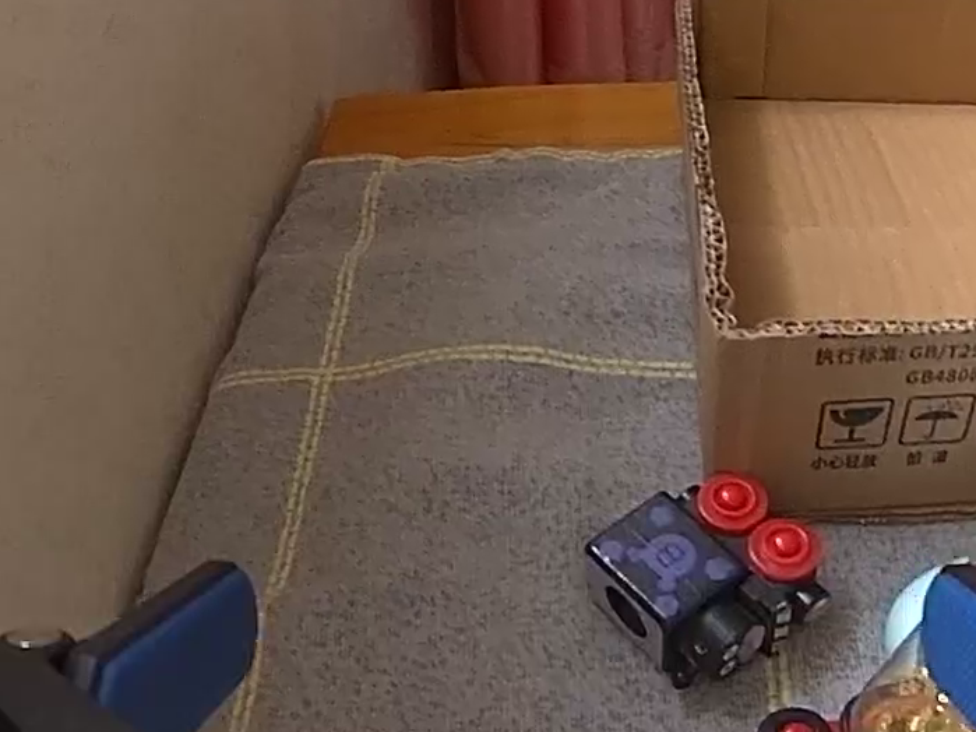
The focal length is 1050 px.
If I push the cardboard box at pixel column 877, row 355 from its right side, will it move away from the centre or toward the centre of the photo?
toward the centre
For the quickest grab of the black-and-red toy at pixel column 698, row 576, should the gripper parked at the left or right edge of the picture be used?
right
Suppose the picture is shown in a mirror. Does the black-and-red toy then appear on the right?
no
